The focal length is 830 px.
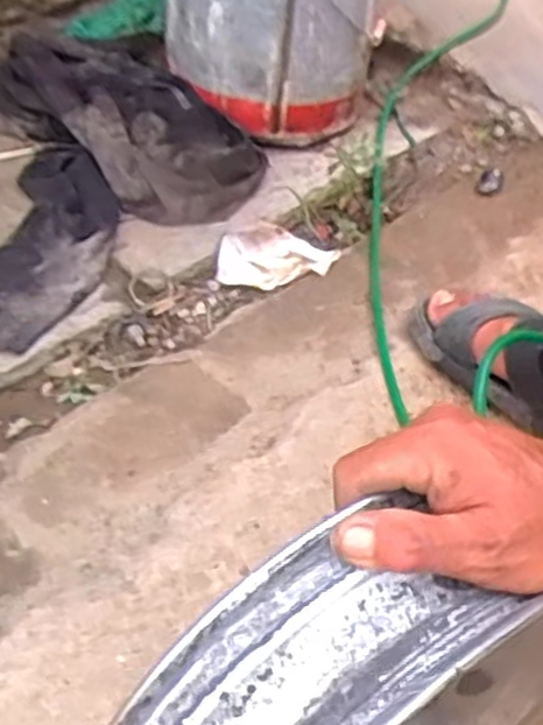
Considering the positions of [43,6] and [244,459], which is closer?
[244,459]

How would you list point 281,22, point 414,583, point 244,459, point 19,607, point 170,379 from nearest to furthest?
point 414,583
point 19,607
point 244,459
point 170,379
point 281,22

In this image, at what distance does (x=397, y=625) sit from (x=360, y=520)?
45 mm

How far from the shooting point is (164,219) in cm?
97.9

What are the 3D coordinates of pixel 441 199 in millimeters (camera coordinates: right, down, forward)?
(224, -215, 1093)

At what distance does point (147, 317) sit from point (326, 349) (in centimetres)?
19.3

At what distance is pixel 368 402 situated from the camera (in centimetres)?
77.7

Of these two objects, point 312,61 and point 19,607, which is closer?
point 19,607

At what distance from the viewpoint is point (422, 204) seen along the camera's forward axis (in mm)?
1082

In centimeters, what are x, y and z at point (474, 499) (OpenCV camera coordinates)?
(8.4, 5.7, 34.3)

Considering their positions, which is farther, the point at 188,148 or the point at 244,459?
the point at 188,148

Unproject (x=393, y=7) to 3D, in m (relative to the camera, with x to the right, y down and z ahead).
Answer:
(0.187, -0.543, 1.269)

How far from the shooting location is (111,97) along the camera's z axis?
3.468ft

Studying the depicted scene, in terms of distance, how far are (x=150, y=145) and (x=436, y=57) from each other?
0.490 m

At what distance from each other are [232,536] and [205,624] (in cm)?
33.2

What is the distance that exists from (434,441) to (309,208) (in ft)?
2.365

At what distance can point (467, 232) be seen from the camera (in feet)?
3.377

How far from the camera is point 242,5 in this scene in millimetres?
970

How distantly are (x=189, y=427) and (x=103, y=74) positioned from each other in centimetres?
59.0

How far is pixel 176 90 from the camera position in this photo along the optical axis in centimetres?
109.4

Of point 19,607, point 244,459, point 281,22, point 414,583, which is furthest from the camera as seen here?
point 281,22

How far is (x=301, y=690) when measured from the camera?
1.071ft

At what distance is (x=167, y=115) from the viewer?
3.439 ft
